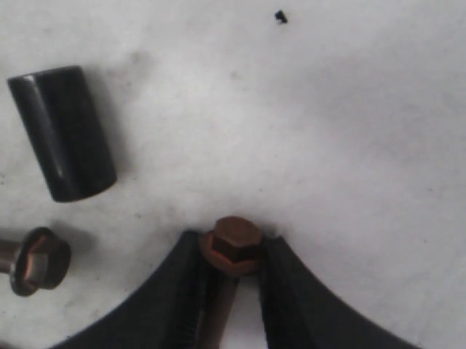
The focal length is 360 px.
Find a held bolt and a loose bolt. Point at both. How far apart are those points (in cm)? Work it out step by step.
Held bolt: at (231, 248), depth ≈ 10.1 cm
Loose bolt: at (33, 260), depth ≈ 10.9 cm
Offset in the image plane ≈ 6.0 cm
Depth offset = 10.9 - 10.1 = 0.8 cm
Total distance = sqrt(offset in the image plane^2 + depth offset^2) = sqrt(6.0^2 + 0.8^2) = 6.1 cm
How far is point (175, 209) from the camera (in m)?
0.116
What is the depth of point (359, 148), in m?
0.110
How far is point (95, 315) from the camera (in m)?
0.130
